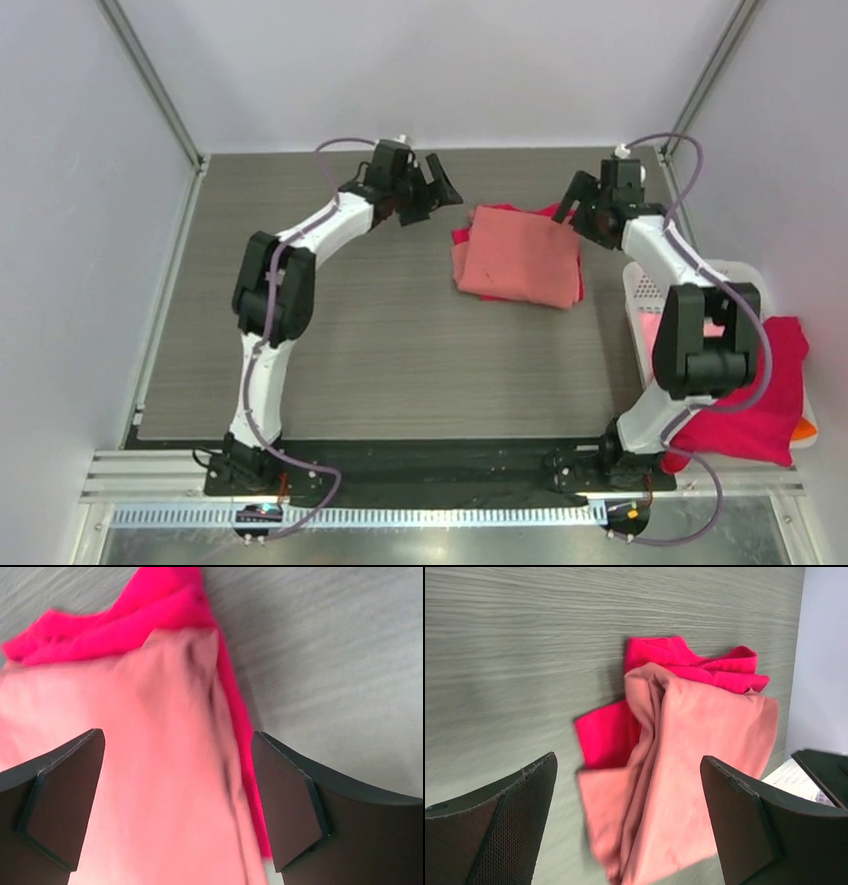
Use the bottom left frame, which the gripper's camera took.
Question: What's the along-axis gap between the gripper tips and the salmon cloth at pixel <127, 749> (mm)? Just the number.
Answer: 26

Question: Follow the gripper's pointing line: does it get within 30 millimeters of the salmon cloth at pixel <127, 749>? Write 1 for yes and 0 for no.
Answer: 0

